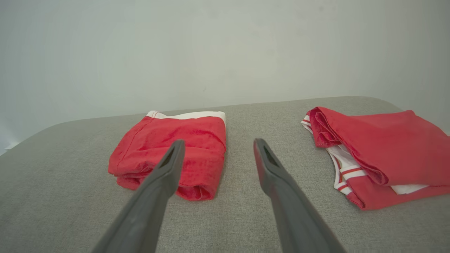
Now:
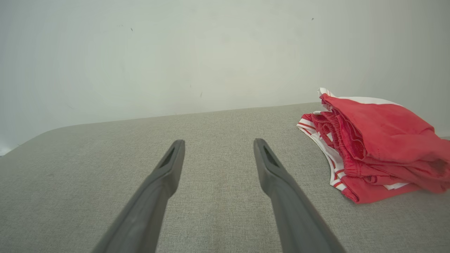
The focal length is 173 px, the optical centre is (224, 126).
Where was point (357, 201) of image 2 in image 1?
[363, 207]
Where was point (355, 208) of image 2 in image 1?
[361, 215]
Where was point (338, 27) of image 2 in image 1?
[348, 18]
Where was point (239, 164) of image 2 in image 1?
[237, 164]
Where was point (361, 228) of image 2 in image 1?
[367, 237]
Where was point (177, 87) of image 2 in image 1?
[179, 82]
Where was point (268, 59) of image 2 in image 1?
[273, 53]
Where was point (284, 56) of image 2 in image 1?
[290, 49]
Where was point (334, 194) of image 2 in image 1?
[338, 199]
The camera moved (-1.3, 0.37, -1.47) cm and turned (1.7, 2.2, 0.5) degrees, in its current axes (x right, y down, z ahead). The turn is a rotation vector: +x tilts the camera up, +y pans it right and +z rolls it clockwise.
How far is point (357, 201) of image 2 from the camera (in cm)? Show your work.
Match in image 1: (363, 207)
Lens distortion: too large to triangulate
Depth ≈ 19.7 cm
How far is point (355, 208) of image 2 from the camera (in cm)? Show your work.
Match in image 1: (361, 215)
Lens distortion: too large to triangulate
Depth ≈ 20.0 cm
